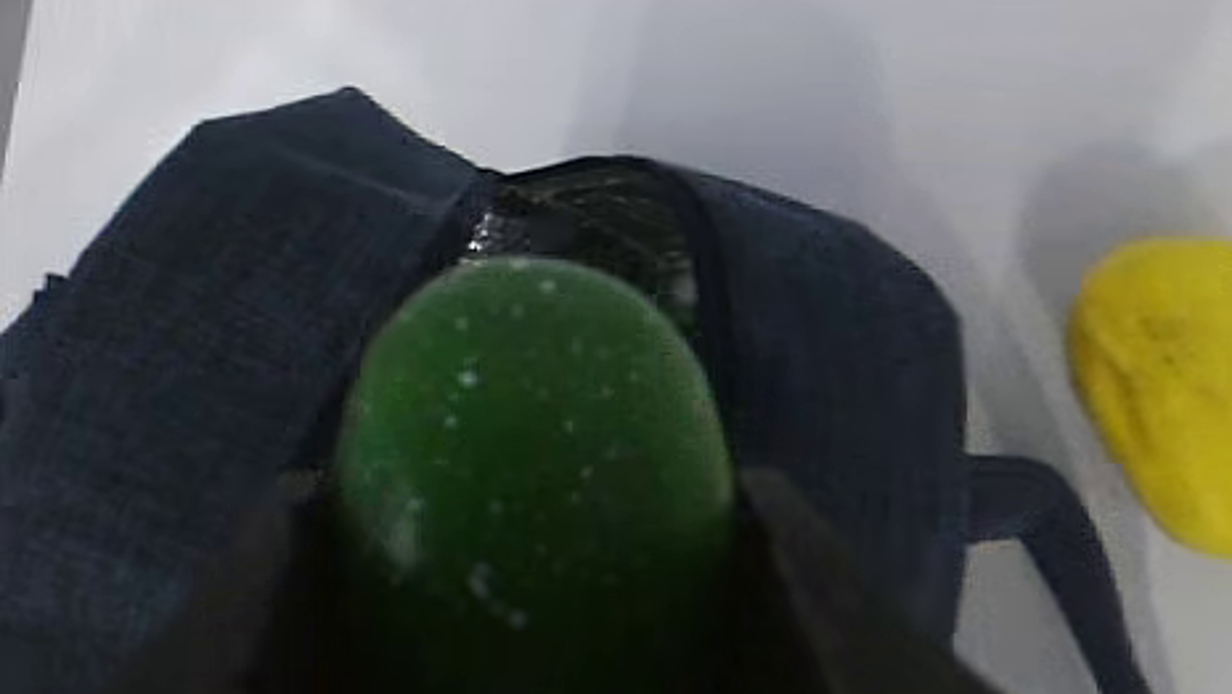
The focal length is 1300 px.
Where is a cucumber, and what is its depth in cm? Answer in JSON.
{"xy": [533, 501], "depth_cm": 9.9}
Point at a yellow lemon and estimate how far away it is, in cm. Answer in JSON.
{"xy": [1214, 403], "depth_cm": 25.9}
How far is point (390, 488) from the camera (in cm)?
10.2
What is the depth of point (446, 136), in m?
0.487
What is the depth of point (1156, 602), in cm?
29.1
